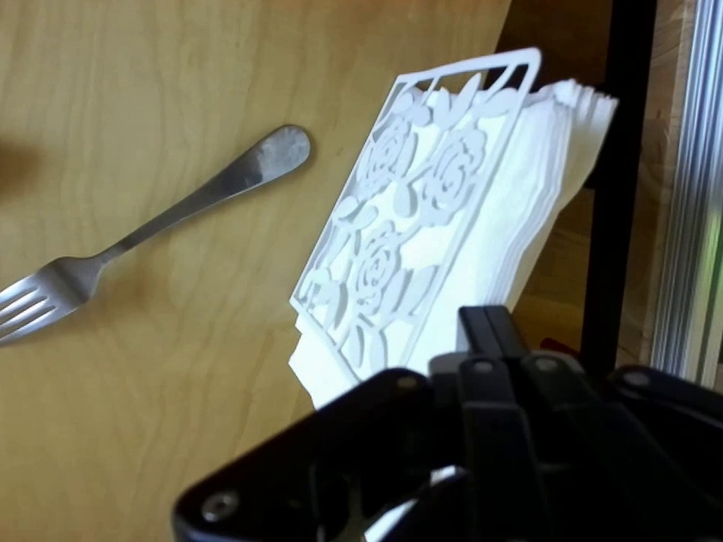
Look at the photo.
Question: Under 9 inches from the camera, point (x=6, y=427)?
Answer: Nope

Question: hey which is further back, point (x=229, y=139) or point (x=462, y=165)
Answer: Farther: point (x=229, y=139)

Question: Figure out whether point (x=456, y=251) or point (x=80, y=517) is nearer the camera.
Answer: It's point (x=456, y=251).

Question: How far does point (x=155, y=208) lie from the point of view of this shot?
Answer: I'd say 12.4 inches.

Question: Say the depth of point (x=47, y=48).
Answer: 11.1 inches or so.

